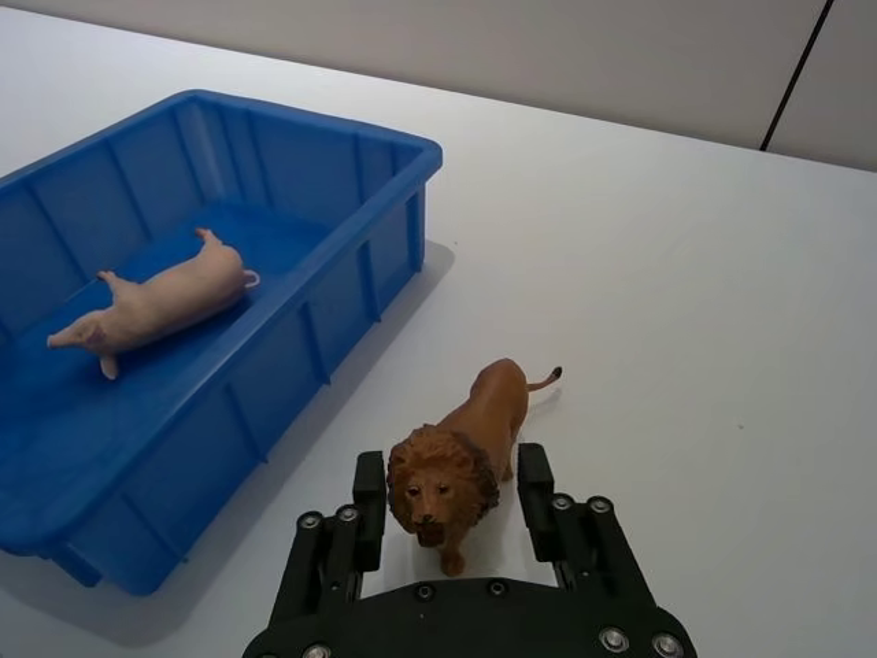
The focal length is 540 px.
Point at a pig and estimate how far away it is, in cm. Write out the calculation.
Location: (162, 303)
Edges: (72, 347), (231, 247)
Span in the image = √((231 - 72)² + (347 - 247)²) = 188 px
Physical span ≈ 8.7 cm
Distance = focal length × physical span / span in the image = 540 × 8.7 / 188 = 25.0 cm
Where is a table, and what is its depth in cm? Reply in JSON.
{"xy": [711, 248], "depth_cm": 33.4}
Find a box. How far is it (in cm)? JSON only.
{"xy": [317, 126], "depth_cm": 29.8}
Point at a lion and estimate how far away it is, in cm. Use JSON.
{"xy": [473, 431], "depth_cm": 17.5}
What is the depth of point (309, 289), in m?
0.208
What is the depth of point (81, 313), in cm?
28.7
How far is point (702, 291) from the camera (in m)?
0.307
